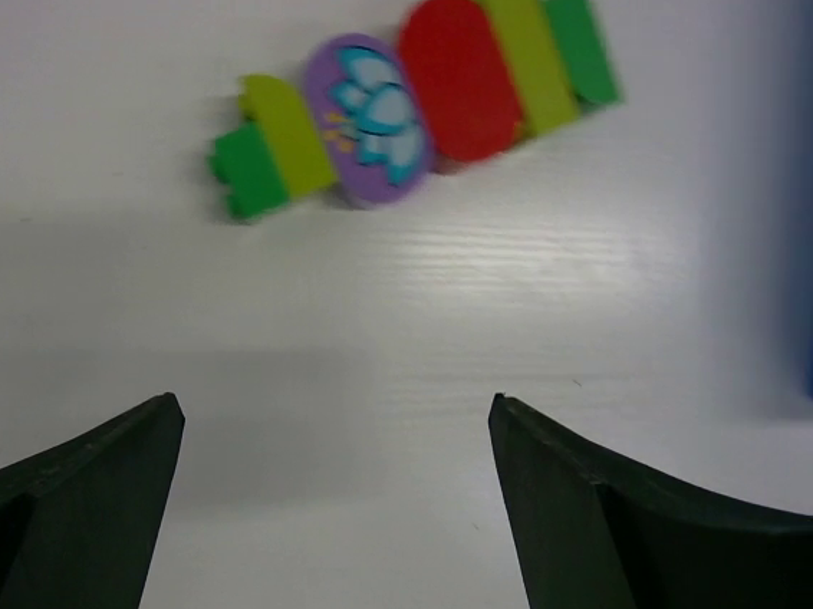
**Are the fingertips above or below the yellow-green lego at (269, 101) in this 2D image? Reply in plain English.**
In the 2D image, the fingertips are below the yellow-green lego at (269, 101).

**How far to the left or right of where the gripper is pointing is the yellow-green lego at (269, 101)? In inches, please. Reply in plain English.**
1.0 inches to the left, approximately.

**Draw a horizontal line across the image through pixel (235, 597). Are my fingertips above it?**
Yes.

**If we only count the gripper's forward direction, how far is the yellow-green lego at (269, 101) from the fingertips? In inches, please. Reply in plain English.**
Looks like 4.6 inches.

